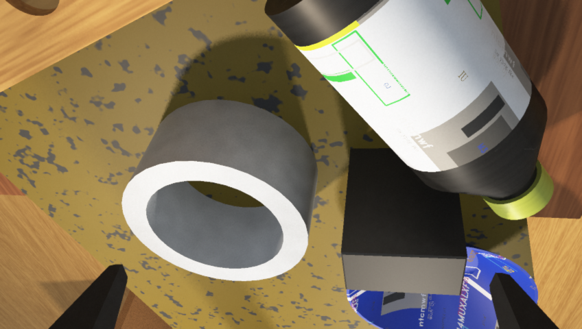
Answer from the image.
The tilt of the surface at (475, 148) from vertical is 79 degrees.
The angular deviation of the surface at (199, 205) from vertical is 0 degrees.
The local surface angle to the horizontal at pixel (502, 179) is 31 degrees.
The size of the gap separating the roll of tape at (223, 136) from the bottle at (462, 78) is 5.4cm.
